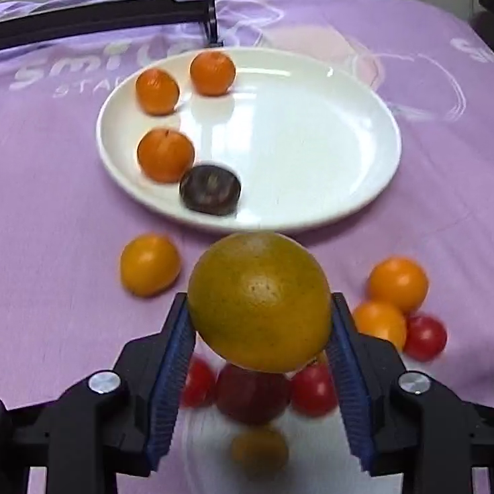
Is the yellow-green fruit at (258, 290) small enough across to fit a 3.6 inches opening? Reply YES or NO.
YES
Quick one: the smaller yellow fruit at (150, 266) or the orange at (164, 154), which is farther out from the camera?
The orange
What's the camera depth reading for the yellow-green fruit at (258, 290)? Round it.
4 inches
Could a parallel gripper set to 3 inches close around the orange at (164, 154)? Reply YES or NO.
YES
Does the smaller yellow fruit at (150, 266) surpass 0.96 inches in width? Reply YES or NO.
YES
